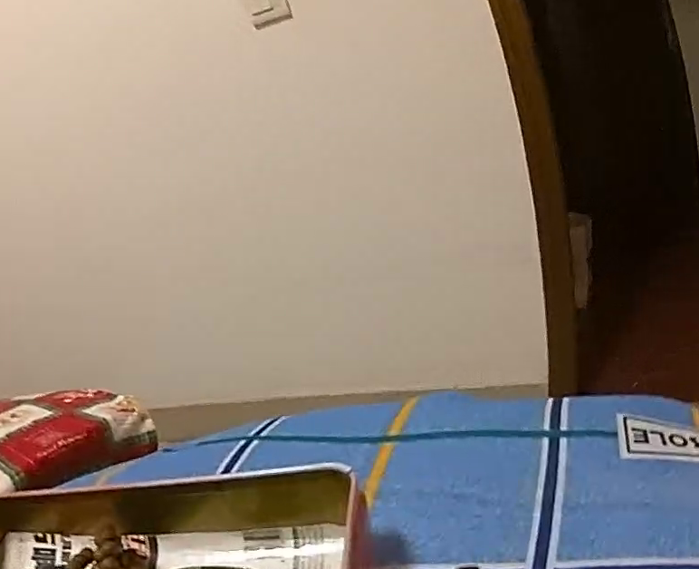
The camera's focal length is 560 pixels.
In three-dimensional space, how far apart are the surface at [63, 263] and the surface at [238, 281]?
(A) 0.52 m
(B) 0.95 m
A
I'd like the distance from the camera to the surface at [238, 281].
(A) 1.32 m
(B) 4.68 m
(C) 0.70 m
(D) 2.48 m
A
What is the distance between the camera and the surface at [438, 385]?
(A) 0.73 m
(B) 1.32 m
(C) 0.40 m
B
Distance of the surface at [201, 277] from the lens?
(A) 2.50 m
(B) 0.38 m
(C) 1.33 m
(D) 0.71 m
C
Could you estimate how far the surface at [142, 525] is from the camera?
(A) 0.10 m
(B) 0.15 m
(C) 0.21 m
C
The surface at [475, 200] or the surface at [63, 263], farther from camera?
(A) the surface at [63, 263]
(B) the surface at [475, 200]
A
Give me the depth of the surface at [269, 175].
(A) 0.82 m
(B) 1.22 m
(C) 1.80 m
B
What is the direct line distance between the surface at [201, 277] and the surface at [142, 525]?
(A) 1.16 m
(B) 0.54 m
A
